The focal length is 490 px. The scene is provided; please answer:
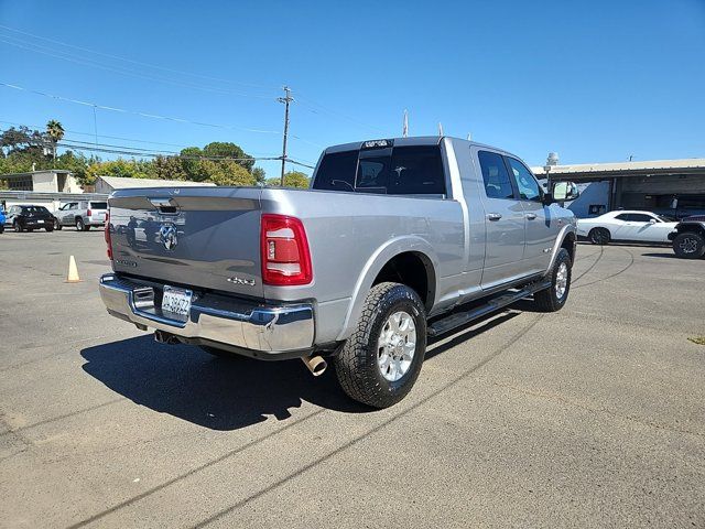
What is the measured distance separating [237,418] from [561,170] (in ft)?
107

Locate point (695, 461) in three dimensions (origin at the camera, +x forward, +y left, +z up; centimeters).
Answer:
(281, -198, -114)

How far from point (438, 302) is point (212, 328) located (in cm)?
191

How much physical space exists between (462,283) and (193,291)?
90.7 inches

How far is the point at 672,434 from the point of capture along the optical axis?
312cm

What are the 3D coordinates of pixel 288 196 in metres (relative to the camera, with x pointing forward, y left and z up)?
(2.69, 0.36, 0.37)

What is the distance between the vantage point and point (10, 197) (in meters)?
41.5

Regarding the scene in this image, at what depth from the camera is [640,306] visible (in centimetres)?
718

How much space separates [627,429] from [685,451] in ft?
1.12

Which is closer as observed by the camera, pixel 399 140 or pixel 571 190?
pixel 399 140

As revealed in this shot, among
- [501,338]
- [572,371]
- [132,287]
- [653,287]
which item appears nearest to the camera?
[132,287]

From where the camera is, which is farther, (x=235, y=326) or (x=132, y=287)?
(x=132, y=287)

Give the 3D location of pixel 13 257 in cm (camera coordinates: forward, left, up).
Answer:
(1362, 951, 20)

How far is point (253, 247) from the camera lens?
2754 mm

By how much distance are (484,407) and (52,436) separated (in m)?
2.92

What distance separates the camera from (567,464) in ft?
9.08

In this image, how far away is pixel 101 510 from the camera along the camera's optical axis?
237cm

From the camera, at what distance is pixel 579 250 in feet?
57.7

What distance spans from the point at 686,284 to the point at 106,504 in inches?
417

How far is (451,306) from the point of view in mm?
4258

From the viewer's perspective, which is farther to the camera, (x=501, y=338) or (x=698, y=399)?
(x=501, y=338)

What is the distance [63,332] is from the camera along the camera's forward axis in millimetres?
5641

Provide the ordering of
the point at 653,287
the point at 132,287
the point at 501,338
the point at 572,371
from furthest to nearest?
the point at 653,287, the point at 501,338, the point at 572,371, the point at 132,287
